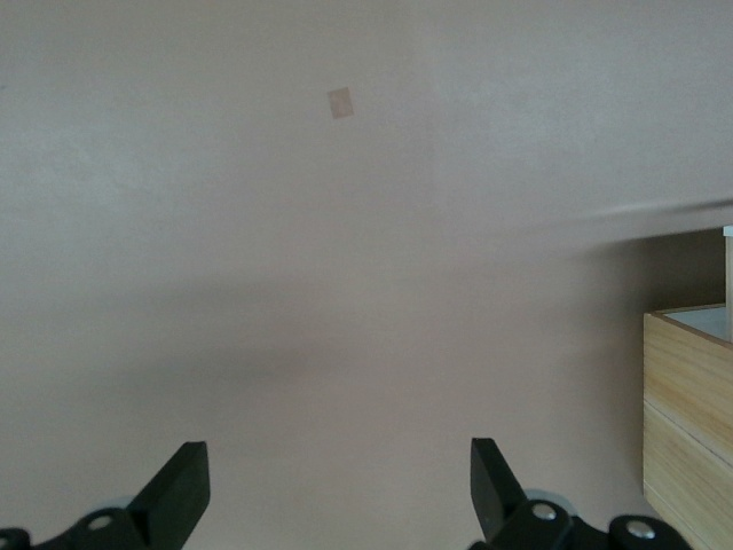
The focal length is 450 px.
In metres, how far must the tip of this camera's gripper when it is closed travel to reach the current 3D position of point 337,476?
0.457

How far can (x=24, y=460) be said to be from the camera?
57.3 cm

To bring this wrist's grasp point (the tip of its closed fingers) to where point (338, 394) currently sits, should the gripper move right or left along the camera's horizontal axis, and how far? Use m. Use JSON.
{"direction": "left", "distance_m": 0.029}

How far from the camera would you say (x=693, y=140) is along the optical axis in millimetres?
495

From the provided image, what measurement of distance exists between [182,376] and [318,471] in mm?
212

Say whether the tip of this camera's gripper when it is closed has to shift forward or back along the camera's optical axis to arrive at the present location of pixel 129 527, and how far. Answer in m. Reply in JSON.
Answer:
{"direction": "back", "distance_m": 0.062}

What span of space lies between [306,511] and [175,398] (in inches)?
9.01

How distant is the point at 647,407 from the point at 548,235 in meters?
0.249

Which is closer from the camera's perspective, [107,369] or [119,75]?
[119,75]

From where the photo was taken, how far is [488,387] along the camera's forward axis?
554mm

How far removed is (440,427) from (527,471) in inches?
5.14

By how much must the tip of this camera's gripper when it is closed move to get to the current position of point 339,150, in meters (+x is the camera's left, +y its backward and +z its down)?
(0.024, -0.332, -0.207)

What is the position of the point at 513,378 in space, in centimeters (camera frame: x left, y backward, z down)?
(-17.9, -55.2, 12.3)

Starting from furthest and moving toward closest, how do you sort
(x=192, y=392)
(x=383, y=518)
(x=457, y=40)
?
(x=383, y=518) > (x=192, y=392) > (x=457, y=40)

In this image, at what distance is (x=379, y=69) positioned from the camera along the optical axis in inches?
18.87

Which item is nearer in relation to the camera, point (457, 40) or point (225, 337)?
point (457, 40)

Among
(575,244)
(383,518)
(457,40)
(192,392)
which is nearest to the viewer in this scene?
(457,40)

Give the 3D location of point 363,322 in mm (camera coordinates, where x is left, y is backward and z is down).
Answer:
(8, -537, 51)

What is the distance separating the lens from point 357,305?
1.748 ft

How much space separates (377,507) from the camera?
0.588 m

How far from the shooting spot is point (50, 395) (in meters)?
0.556

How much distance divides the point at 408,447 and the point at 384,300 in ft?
0.645

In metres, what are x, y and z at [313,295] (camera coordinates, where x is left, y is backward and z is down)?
(0.068, -0.530, 0.018)

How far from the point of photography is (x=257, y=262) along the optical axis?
20.55 inches

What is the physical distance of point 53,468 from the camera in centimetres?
57.6

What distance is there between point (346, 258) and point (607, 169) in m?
0.315

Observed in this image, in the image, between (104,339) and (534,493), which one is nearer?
(104,339)
